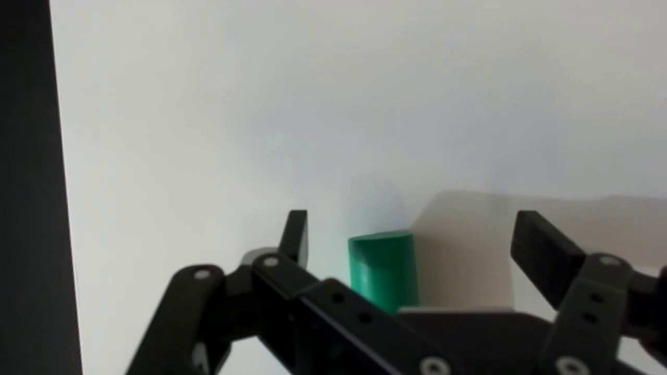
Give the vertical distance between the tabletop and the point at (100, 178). about 0 millimetres
